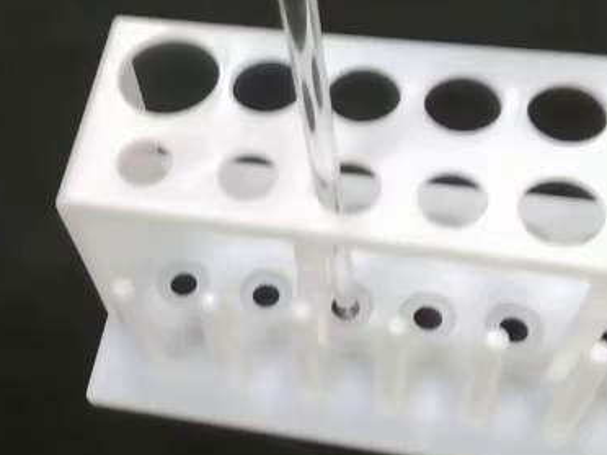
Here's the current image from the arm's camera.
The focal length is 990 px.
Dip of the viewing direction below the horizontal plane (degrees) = 61
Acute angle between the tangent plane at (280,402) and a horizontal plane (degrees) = 2
